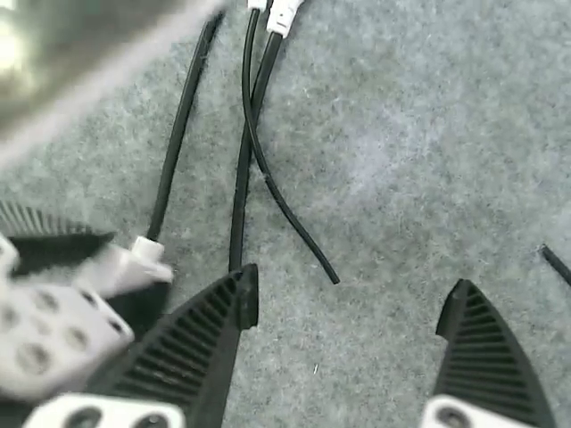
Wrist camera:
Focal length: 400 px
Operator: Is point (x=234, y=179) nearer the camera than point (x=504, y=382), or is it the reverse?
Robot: point (x=504, y=382)
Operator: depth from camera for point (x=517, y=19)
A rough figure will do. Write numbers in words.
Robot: twenty centimetres
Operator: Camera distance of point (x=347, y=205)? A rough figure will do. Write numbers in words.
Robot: nineteen centimetres
